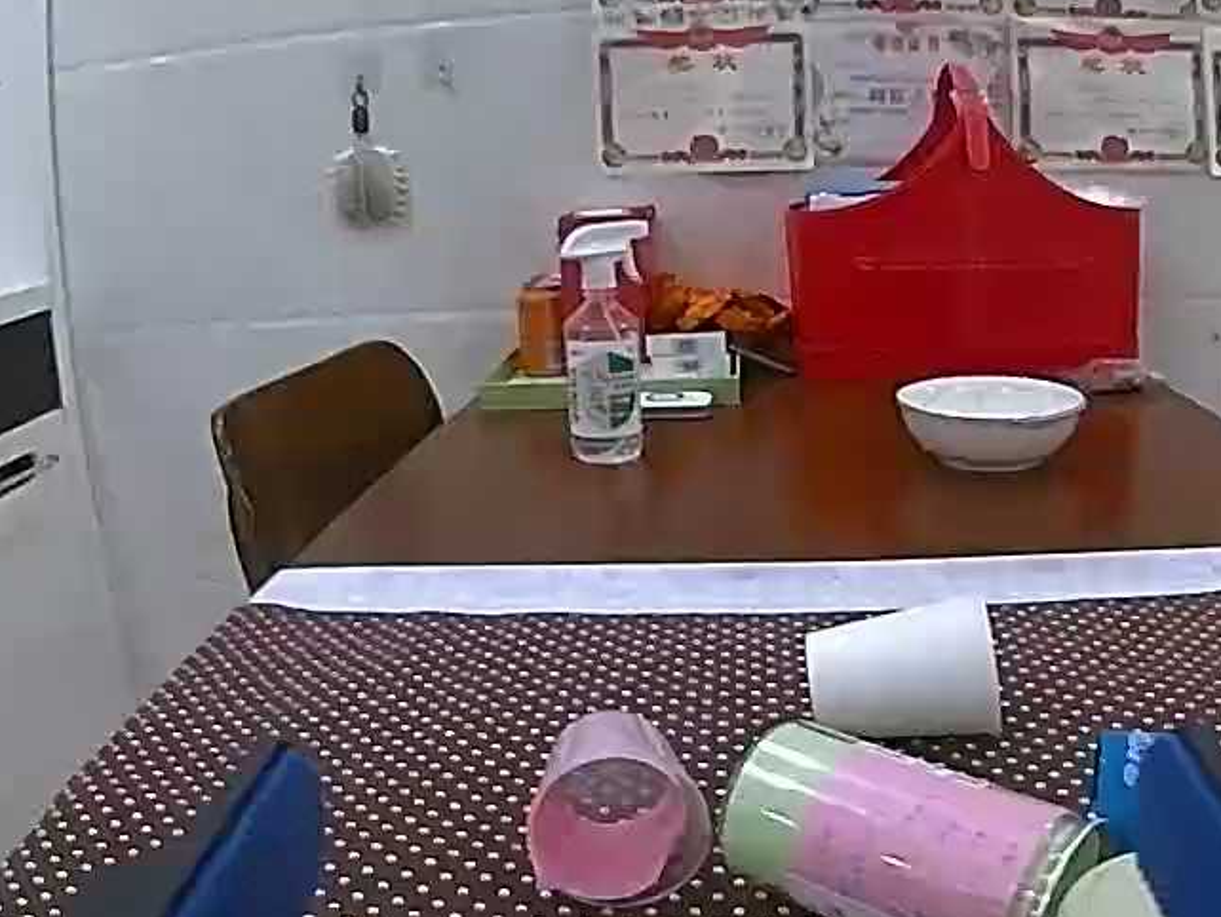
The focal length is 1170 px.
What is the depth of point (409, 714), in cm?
60.2
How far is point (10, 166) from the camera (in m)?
1.518
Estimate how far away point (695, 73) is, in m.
1.493
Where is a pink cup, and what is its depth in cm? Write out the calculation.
Position in the image: (613, 830)
Edges: (531, 806), (706, 806)
Size in pixels = 706 − 531 = 175 px
Physical size ≈ 6.8 cm
Depth = focal length × physical size / size in pixels = 1170 × 6.8 / 175 = 45.5 cm
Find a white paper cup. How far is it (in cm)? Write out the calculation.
Position in the image: (919, 668)
Edges: (811, 683), (995, 665)
Size in pixels = √((995 − 811)² + (683 − 665)²) = 185 px
Physical size ≈ 8.7 cm
Depth = focal length × physical size / size in pixels = 1170 × 8.7 / 185 = 55.0 cm
